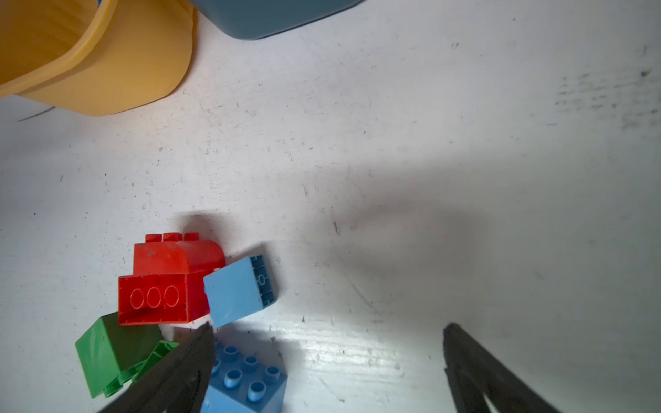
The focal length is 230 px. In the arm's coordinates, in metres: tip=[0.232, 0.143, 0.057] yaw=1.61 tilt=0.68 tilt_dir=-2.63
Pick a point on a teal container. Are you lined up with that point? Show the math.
Teal container: at (249, 19)
Spot straight below the gripper: (354, 302)
Gap right in the image ≈ -0.060 m
Gap up in the image ≈ 0.167 m
Image right, in the arm's axes = (cos(yaw), sin(yaw)) = (cos(1.61), sin(1.61)) = (-0.039, 0.999)
Image up, in the arm's axes = (-sin(yaw), cos(yaw)) = (-0.999, -0.039)
Move = gap right * image right + gap up * image up = -0.060 * (-0.039, 0.999) + 0.167 * (-0.999, -0.039) = (-0.164, -0.066) m
New position = tip + move = (0.232, 0.143) + (-0.164, -0.066) = (0.068, 0.077) m
Length of the move = sqrt((-0.164)^2 + (-0.066)^2) = 0.177 m
Lined up (within 0.02 m)? 0.177 >= 0.02, so no
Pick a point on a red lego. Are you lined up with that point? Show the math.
Red lego: at (161, 294)
Spot straight below the gripper: (354, 302)
Gap right in the image ≈ -0.127 m
Gap up in the image ≈ 0.000 m
Image right, in the arm's axes = (cos(yaw), sin(yaw)) = (cos(1.61), sin(1.61)) = (-0.039, 0.999)
Image up, in the arm's axes = (-sin(yaw), cos(yaw)) = (-0.999, -0.039)
Move = gap right * image right + gap up * image up = -0.127 * (-0.039, 0.999) + 0.000 * (-0.999, -0.039) = (0.005, -0.127) m
New position = tip + move = (0.232, 0.143) + (0.005, -0.127) = (0.237, 0.016) m
Length of the move = sqrt(0.005^2 + (-0.127)^2) = 0.127 m
Lined up (within 0.02 m)? 0.127 >= 0.02, so no
